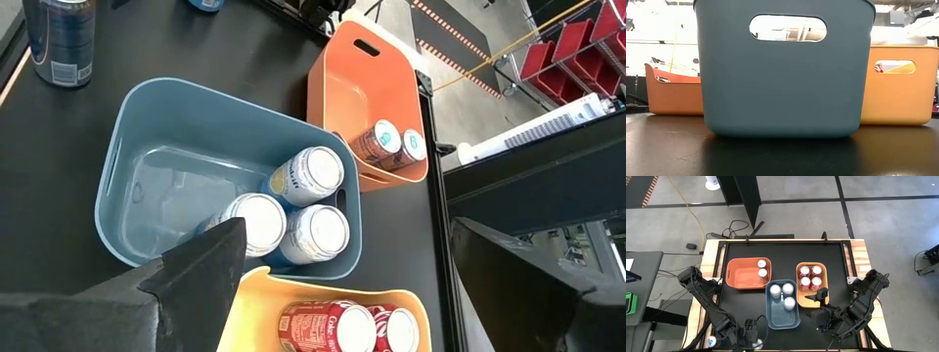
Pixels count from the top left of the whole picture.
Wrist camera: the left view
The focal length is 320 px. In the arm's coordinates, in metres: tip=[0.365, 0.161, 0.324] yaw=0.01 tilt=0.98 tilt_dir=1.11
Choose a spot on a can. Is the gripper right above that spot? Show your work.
Can: pixel (59, 35)
Where the gripper would land: (165, 303)
Error right in the image: about -0.158 m
Error up in the image: about 0.221 m
Image right, in the arm's axes = (cos(yaw), sin(yaw)) = (cos(0.01), sin(0.01)) = (1.000, 0.010)
Image up, in the arm's axes = (-sin(yaw), cos(yaw)) = (-0.010, 1.000)
Move = error right * image right + error up * image up = -0.158 * (1.000, 0.010) + 0.221 * (-0.010, 1.000) = (-0.160, 0.219) m
New position = tip + move = (0.365, 0.161) + (-0.160, 0.219) = (0.205, 0.380) m
Length of the move = sqrt((-0.160)^2 + 0.219^2) = 0.271 m
Lined up (within 0.02 m)? 0.271 >= 0.02, so no
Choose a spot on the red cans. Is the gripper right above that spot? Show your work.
Red cans: pixel (354, 328)
Where the gripper would land: (165, 303)
Error right in the image: about 0.169 m
Error up in the image: about -0.024 m
Image right, in the arm's axes = (cos(yaw), sin(yaw)) = (cos(0.01), sin(0.01)) = (1.000, 0.010)
Image up, in the arm's axes = (-sin(yaw), cos(yaw)) = (-0.010, 1.000)
Move = error right * image right + error up * image up = 0.169 * (1.000, 0.010) + (-0.024) * (-0.010, 1.000) = (0.169, -0.022) m
New position = tip + move = (0.365, 0.161) + (0.169, -0.022) = (0.534, 0.139) m
Length of the move = sqrt(0.169^2 + (-0.022)^2) = 0.170 m
Lined up (within 0.02 m)? 0.170 >= 0.02, so no
